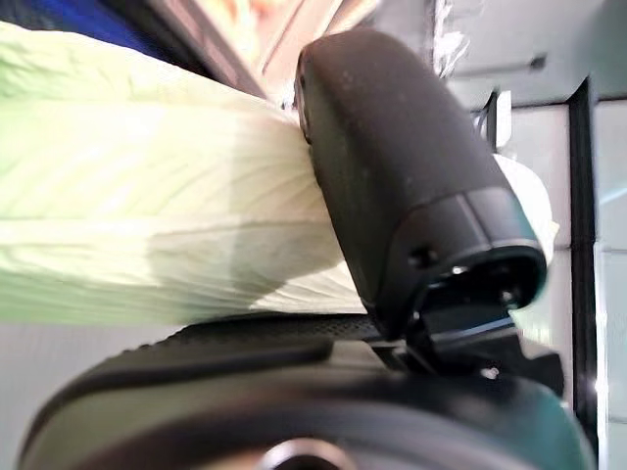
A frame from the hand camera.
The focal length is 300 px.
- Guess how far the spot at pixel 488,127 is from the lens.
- 62.5 inches.
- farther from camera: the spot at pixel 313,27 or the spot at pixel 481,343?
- The spot at pixel 313,27.
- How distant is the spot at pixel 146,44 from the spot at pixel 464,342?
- 20.4 inches.
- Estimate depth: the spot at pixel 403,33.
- 55.0 inches.
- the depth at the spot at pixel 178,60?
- 17.7 inches.
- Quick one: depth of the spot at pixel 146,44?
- 16.2 inches.
